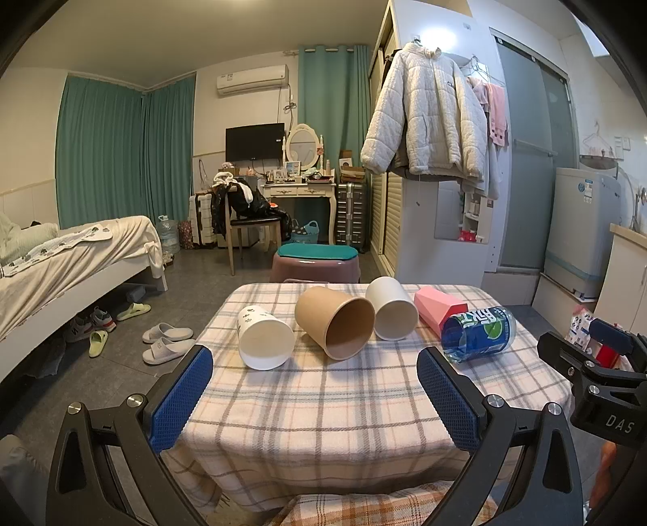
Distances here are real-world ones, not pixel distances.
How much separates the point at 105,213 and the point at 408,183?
3.33 metres

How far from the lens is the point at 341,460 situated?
190 millimetres

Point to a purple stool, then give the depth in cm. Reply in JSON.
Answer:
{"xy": [316, 265], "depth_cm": 86.3}

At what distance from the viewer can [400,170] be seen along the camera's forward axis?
3.564 ft

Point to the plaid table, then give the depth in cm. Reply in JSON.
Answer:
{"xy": [307, 409], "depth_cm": 24.4}

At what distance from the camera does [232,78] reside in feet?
7.08

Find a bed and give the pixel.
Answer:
[61,263]

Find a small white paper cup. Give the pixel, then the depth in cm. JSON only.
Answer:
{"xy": [265, 338], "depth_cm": 29.3}

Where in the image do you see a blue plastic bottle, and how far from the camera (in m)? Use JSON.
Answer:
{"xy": [479, 334], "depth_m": 0.267}

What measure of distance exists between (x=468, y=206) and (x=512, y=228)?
35.3 cm

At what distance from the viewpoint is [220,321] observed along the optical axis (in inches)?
15.95

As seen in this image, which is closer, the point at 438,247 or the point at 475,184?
the point at 475,184

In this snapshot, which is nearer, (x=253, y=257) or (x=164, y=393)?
(x=164, y=393)

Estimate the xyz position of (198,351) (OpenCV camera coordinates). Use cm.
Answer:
(-5.0, 3.2, 9.6)

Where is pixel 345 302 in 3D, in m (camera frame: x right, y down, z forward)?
(0.039, 0.030, 0.298)

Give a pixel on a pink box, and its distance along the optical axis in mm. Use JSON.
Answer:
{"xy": [437, 310], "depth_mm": 348}

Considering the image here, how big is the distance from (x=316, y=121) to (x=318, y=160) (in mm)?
490

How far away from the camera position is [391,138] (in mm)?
943

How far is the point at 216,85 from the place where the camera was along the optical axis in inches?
86.50

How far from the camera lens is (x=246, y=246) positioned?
2.66 metres

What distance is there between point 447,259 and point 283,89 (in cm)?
258.9

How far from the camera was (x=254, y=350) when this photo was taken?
0.29m

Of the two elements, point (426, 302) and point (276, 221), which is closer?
point (426, 302)
